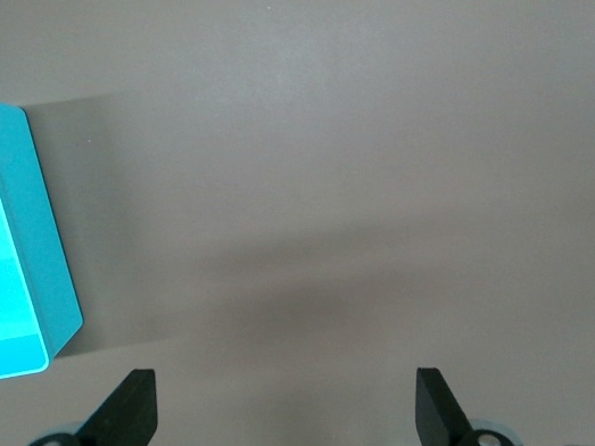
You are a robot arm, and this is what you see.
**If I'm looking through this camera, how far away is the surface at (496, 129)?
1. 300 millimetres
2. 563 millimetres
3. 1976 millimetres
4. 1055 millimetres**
2. 563 millimetres

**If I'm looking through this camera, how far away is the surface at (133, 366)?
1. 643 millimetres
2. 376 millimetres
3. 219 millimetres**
1. 643 millimetres

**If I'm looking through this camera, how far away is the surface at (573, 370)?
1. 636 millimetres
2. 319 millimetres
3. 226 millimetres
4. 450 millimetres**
1. 636 millimetres

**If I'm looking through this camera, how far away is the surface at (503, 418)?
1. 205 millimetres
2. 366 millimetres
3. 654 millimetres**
3. 654 millimetres

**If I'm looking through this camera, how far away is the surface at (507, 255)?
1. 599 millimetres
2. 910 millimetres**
1. 599 millimetres

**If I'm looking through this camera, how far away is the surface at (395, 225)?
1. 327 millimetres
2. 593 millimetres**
2. 593 millimetres

